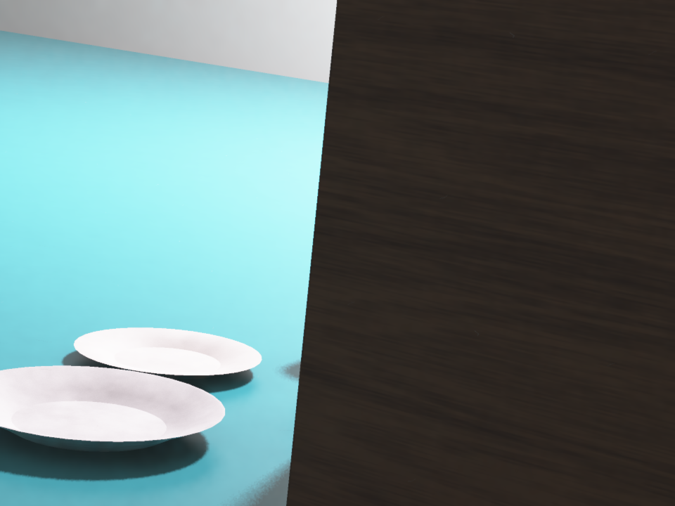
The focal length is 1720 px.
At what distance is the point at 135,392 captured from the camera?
1.595 meters

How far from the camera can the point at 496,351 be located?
1116 millimetres

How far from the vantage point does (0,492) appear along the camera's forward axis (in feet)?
4.327

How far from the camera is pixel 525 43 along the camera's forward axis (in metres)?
1.084

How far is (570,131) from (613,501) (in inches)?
9.23

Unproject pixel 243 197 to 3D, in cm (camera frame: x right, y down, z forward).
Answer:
(-15.9, -9.4, 291.3)

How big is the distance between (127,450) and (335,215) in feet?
1.254

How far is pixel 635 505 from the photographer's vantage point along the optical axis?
3.516ft

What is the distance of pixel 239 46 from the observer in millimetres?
5653

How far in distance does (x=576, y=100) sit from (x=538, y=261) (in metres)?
0.106

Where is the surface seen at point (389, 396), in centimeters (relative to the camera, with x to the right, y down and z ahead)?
(3.6, 9.8, 116.5)

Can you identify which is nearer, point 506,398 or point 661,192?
point 661,192

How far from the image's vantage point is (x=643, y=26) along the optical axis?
1039mm

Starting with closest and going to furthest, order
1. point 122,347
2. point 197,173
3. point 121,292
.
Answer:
point 122,347, point 121,292, point 197,173

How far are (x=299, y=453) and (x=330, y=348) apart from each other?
0.082 m

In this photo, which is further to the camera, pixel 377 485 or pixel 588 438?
pixel 377 485

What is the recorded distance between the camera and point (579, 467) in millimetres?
1091
